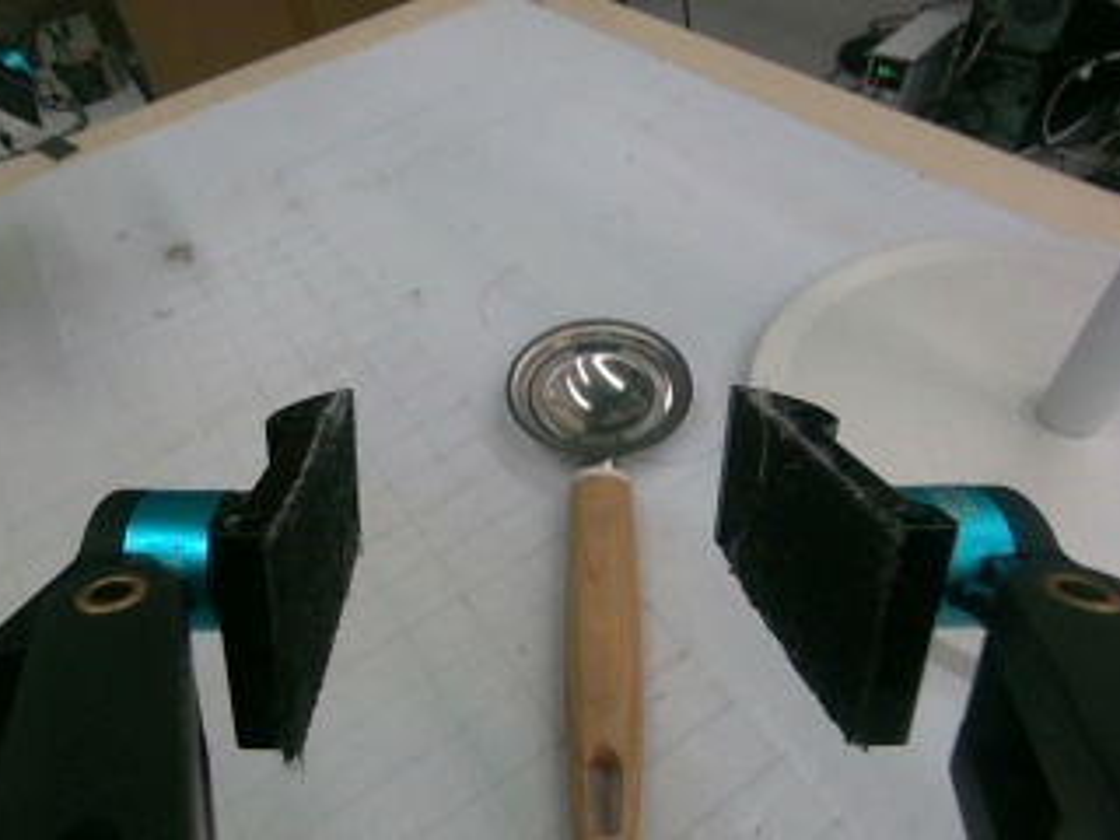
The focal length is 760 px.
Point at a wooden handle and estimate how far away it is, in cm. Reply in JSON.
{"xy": [603, 621], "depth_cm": 22.6}
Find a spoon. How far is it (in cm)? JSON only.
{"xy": [600, 376], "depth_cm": 30.2}
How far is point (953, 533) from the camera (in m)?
0.065
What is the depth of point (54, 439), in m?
0.349
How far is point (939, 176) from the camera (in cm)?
36.9
